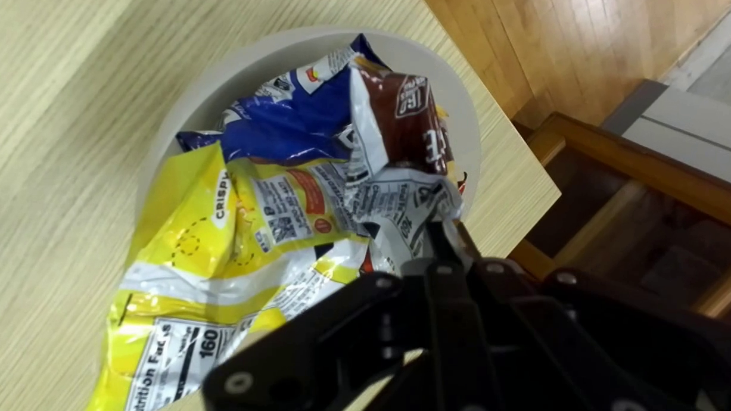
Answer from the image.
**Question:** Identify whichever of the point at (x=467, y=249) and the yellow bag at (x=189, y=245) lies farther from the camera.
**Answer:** the yellow bag at (x=189, y=245)

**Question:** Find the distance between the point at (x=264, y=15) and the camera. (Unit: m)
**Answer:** 0.252 m

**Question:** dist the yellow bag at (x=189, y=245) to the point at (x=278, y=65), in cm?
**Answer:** 9.6 cm

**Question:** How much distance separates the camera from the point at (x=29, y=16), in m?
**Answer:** 0.205 m

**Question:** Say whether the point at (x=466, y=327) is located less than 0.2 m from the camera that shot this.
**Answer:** yes

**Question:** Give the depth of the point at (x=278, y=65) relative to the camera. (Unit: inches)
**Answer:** 8.2 in

